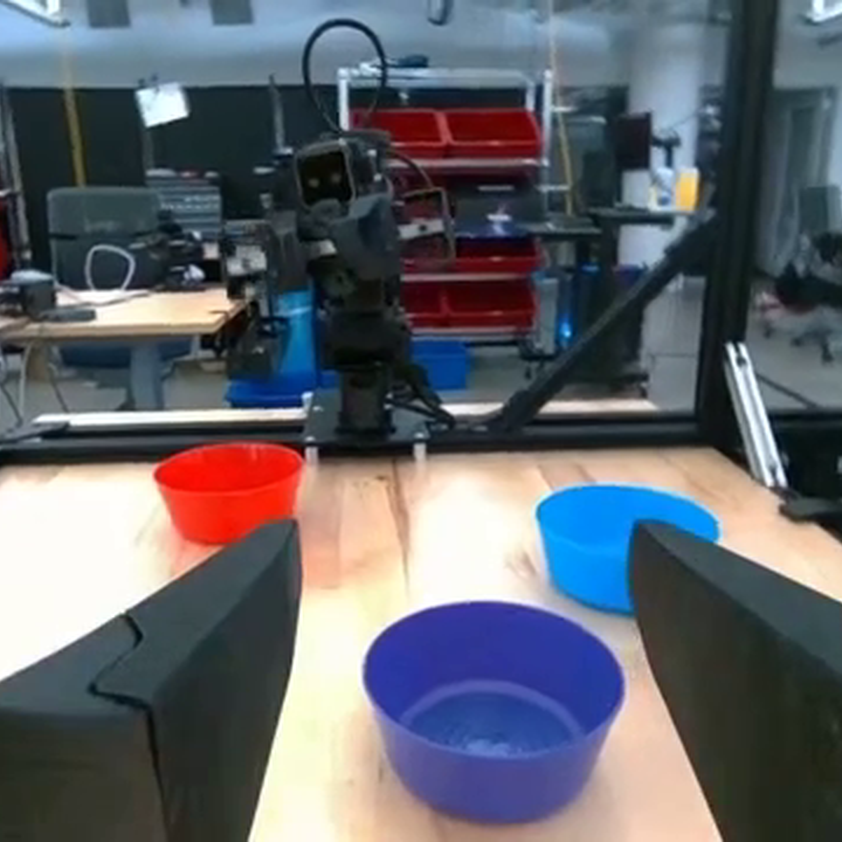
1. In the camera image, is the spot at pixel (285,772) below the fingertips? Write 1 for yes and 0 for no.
1.
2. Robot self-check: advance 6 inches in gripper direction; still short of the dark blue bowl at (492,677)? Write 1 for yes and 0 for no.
1
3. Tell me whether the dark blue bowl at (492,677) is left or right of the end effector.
For the dark blue bowl at (492,677), it's right.
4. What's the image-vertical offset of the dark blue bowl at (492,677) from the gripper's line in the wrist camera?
The dark blue bowl at (492,677) is 8.1 inches down.
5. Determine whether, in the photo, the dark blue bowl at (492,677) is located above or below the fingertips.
In the photo, the dark blue bowl at (492,677) is below the fingertips.
